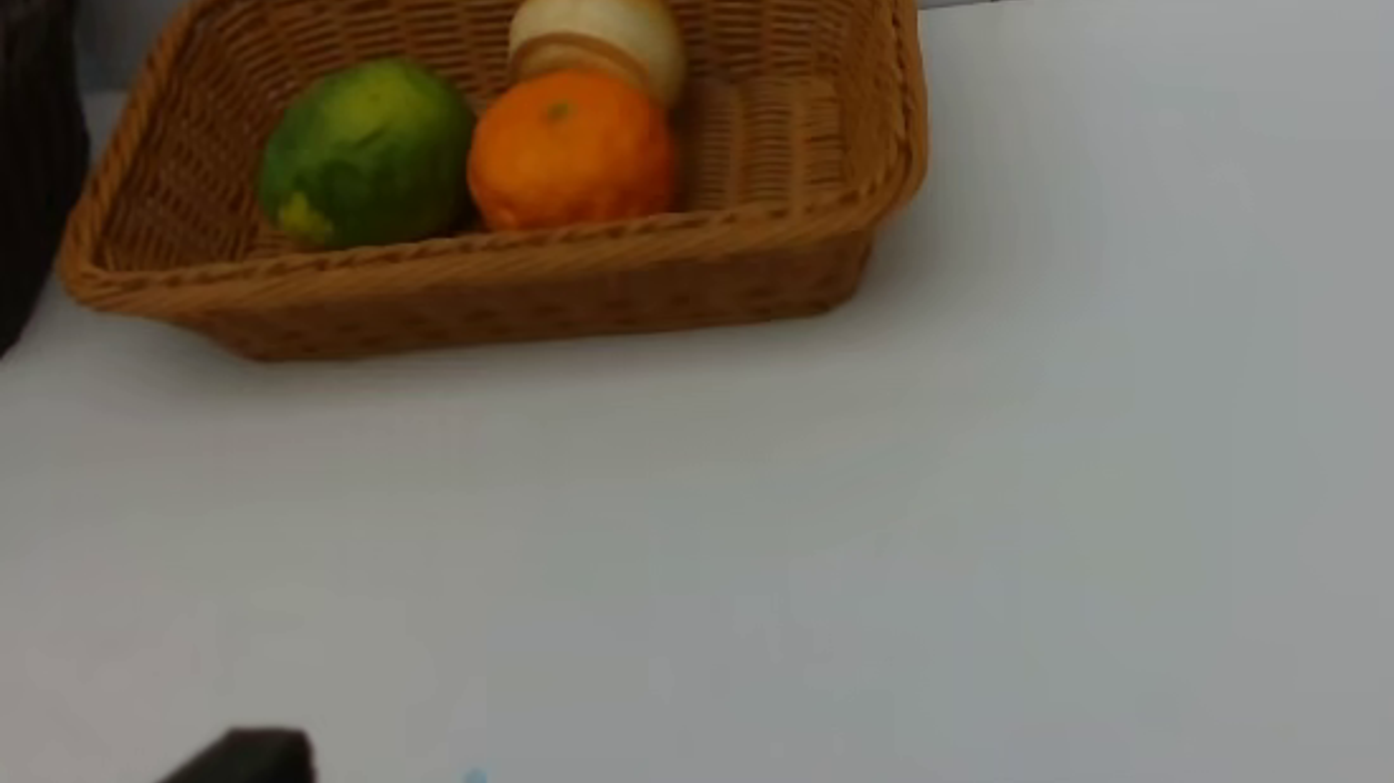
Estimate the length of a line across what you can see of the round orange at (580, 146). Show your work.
Real size ≈ 7.1 cm
Opposite edges: (471, 160), (670, 135)
Size in the image = √((670 − 471)² + (160 − 135)²) = 201 px
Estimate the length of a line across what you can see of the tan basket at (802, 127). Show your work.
Real size ≈ 29.6 cm
Opposite edges: (86, 191), (925, 97)
Size in the image = √((925 − 86)² + (191 − 97)²) = 844 px
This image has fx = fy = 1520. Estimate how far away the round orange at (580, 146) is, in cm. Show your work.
Distance = focal length × real size / size in the image = 1520 × 7.1 / 201 = 53.7 cm
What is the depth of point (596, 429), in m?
0.52
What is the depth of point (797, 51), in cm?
64.4
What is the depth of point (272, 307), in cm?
50.1
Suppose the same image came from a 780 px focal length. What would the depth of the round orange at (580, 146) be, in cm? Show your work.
Distance = focal length × real size / size in the image = 780 × 7.1 / 201 = 27.6 cm
